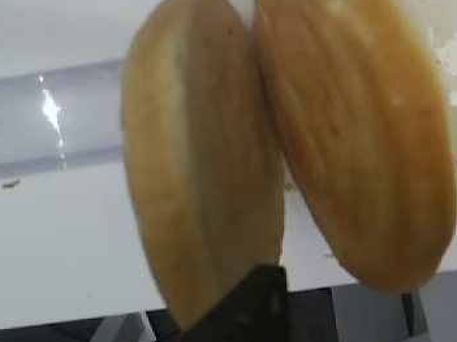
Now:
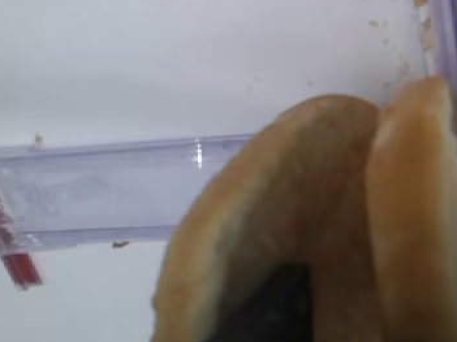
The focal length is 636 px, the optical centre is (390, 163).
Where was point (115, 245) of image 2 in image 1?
[5, 185]
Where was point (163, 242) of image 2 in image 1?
[56, 172]
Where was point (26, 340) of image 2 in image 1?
out of view
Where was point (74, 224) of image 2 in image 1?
out of view
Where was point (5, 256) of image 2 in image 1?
out of view
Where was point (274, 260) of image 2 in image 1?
moved
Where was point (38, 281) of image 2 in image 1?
out of view
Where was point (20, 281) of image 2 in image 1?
out of view
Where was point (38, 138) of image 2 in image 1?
out of view
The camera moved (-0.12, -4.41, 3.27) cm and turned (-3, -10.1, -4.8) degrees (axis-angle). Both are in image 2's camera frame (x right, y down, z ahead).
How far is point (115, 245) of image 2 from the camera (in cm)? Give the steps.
Same point in image 1: (5, 185)
Lens distortion: small
With the camera's turn undone = (5, 185) rotated by (3, 10.1, 4.8) degrees = (145, 126)
Shift in y = 126 - 245 = -119 px
Pixels from centre = 126 - 163 = -37 px
Depth = (focal length * move down - pixels from centre * move ahead) / shift = (636 * (-4.41) - (-37) * 3.27) / (-119) = (-2804.76 - (-120.99)) / (-119) = -2683.77 / (-119) = 22.6 cm
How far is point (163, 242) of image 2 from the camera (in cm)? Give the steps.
Same point in image 1: (56, 172)
Lens distortion: small
With the camera's turn undone = (56, 172) rotated by (3, 10.1, 4.8) degrees = (189, 118)
Shift in y = 118 - 242 = -124 px
Pixels from centre = 118 - 163 = -45 px
Depth = (focal length * move down - pixels from centre * move ahead) / shift = (636 * (-4.41) - (-45) * 3.27) / (-124) = (-2804.76 - (-147.15)) / (-124) = -2657.61 / (-124) = 21.4 cm
